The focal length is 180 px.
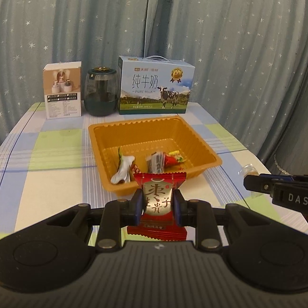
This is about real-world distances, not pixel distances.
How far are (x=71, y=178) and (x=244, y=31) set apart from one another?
42.19 inches

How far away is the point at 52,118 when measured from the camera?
54.9 cm

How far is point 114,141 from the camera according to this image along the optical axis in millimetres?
462

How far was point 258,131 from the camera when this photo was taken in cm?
114.4

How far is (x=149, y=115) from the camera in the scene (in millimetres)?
654

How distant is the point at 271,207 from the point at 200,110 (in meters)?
0.533

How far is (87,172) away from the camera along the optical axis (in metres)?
0.393

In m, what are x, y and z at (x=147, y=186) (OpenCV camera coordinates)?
(-0.005, 0.028, 0.148)

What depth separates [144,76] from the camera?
0.570 m

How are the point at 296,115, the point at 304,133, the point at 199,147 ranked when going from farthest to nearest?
the point at 296,115
the point at 304,133
the point at 199,147

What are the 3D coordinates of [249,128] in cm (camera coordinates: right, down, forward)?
(69.8, -18.7, 116.3)

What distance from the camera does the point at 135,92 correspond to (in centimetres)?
59.7

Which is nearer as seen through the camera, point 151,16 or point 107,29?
point 151,16

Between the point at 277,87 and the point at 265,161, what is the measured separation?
722mm

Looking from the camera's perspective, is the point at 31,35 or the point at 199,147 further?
the point at 31,35

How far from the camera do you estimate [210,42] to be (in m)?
0.716

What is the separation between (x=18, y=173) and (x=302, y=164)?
5.333ft
